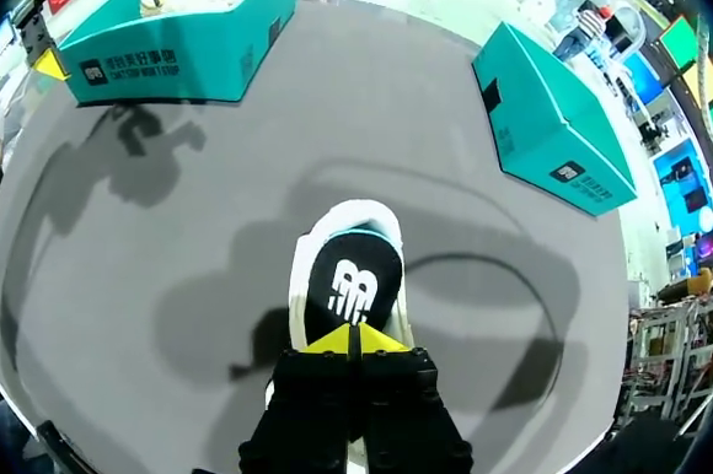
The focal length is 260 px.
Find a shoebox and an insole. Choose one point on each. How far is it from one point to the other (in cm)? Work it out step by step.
Shoebox: pixel (555, 139), depth: about 26.1 cm
Insole: pixel (358, 270), depth: about 16.3 cm
Offset in the image plane: about 30.9 cm
Depth offset = 26.1 - 16.3 = 9.8 cm
Total distance = sqrt(offset in the image plane^2 + depth offset^2) = sqrt(30.9^2 + 9.8^2) = 32.4 cm
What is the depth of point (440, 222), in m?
0.31
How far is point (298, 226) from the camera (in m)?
0.26
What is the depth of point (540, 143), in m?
0.28
